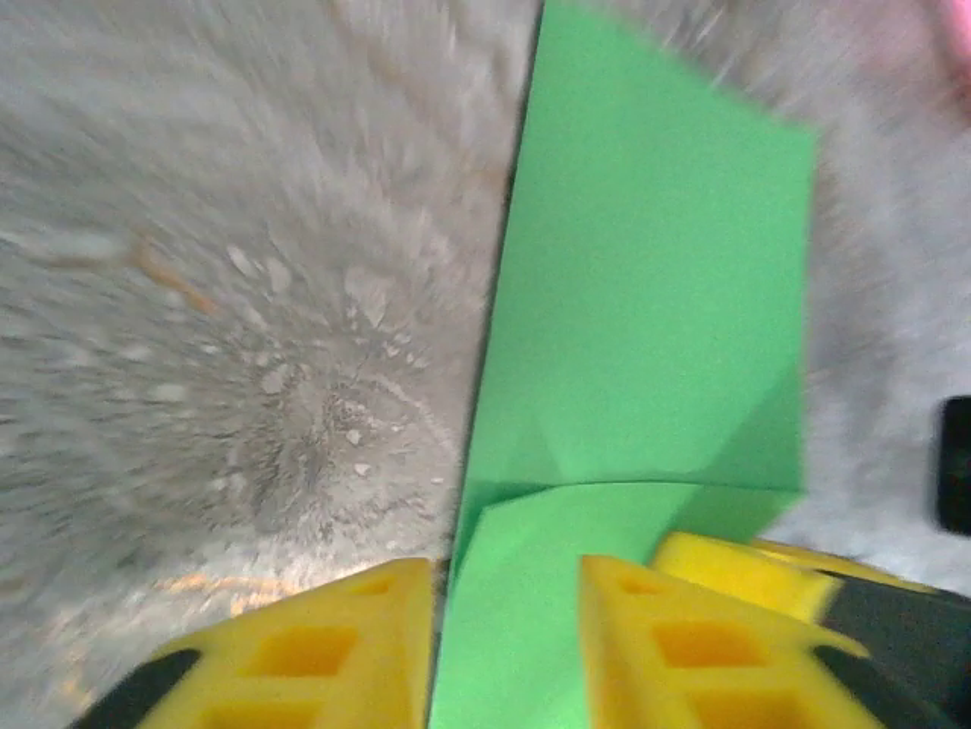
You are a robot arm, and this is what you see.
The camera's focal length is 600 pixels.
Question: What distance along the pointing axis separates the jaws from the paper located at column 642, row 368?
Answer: 6.6 centimetres from the fingertips.

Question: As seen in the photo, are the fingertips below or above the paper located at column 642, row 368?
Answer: In the photo, the fingertips are below the paper located at column 642, row 368.

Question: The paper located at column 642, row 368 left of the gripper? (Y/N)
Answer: N

